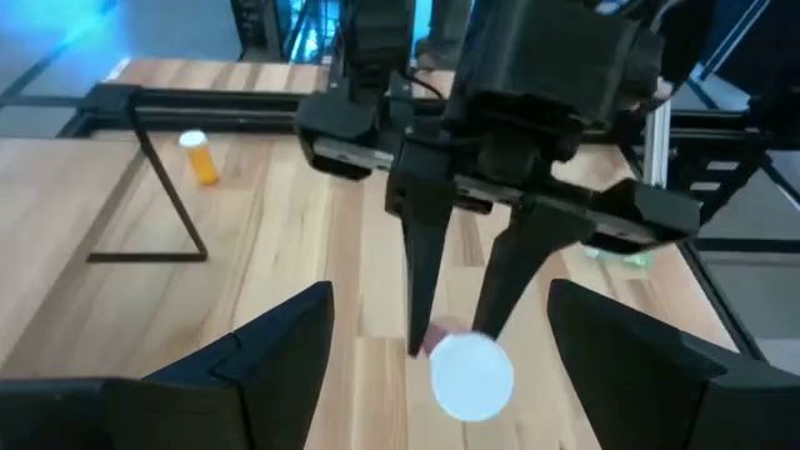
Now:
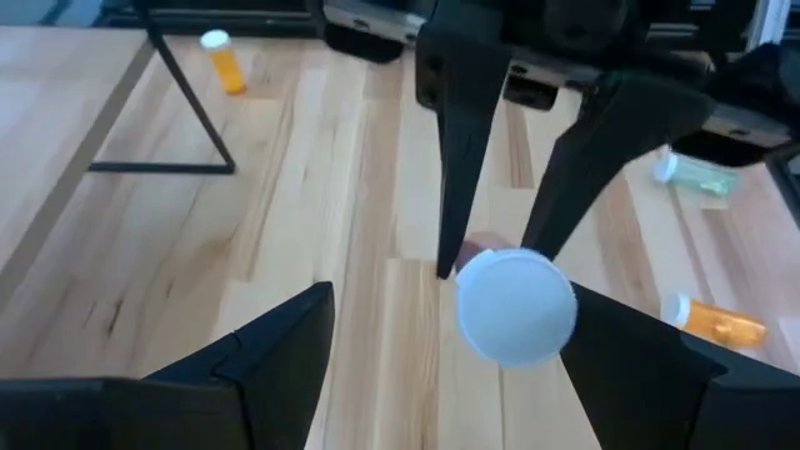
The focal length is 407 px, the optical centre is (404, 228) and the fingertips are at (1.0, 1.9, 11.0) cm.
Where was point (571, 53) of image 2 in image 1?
[499, 182]
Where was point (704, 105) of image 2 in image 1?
[592, 219]
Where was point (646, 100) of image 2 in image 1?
[554, 217]
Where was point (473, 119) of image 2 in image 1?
[432, 232]
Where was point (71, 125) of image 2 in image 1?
[66, 228]
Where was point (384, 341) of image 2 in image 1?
[355, 418]
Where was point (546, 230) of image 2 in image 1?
[492, 310]
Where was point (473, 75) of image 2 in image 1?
[428, 203]
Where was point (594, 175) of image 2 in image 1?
[523, 271]
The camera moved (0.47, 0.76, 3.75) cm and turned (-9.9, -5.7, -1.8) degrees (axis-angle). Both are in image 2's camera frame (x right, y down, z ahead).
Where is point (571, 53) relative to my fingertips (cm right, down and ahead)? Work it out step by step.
In image 1: (499, 182)
Lens distortion: small
With the camera's turn undone = (499, 182) rotated by (9.9, 5.7, 1.8) degrees = (550, 110)
Parallax in y = 110 - 53 = 57 px
Pixels from centre = 110 - 228 = -118 px
Depth = (focal length * move down - pixels from centre * move ahead) / parallax = (407 * 0.76 - (-118) * 3.75) / 57 = (309.32 - (-442.5)) / 57 = 751.82 / 57 = 13.2 cm
Right of the camera = (x - centre x) * depth / focal length = (571 - 404) * 13.2 / 407 = 5.4 cm
Down from the camera = (y - centre y) * depth / focal length = (53 - 228) * 13.2 / 407 = -5.7 cm
Offset = (right, down, depth) - fingertips = (5.4, -5.7, 13.2) - (1.0, 1.9, 11.0) = (4.4, -7.6, 2.2) cm
Would closing now pinch that exact spot? no
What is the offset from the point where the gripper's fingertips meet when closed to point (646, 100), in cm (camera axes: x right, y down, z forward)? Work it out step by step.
In image 1: (554, 217)
Lens distortion: small
With the camera's turn undone = (554, 217) rotated by (9.9, 5.7, 1.8) degrees = (607, 149)
Parallax in y = 149 - 100 = 49 px
Pixels from centre = 149 - 228 = -79 px
Depth = (focal length * move down - pixels from centre * move ahead) / parallax = (407 * 0.76 - (-79) * 3.75) / 49 = (309.32 - (-296.25)) / 49 = 605.57 / 49 = 12.4 cm
Right of the camera = (x - centre x) * depth / focal length = (646 - 404) * 12.4 / 407 = 7.4 cm
Down from the camera = (y - centre y) * depth / focal length = (100 - 228) * 12.4 / 407 = -3.9 cm
Offset = (right, down, depth) - fingertips = (7.4, -3.9, 12.4) - (1.0, 1.9, 11.0) = (6.4, -5.8, 1.4) cm
Would closing now pinch that exact spot? no
